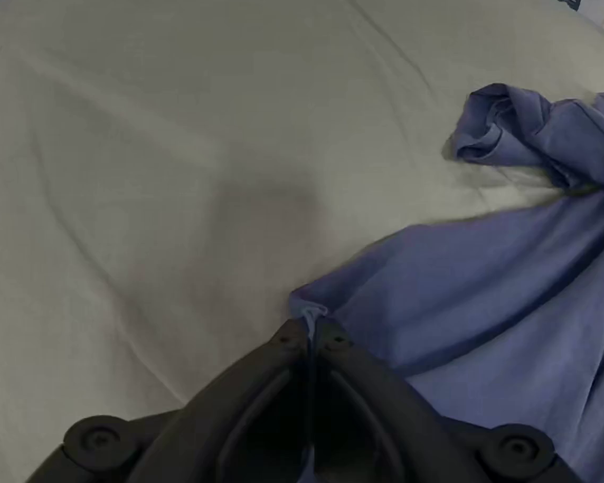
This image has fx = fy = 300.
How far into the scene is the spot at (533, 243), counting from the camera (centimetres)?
Approximately 14.0 cm.

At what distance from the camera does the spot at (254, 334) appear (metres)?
I'd estimate 0.115 m.

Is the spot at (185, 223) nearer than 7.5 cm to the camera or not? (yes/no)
no

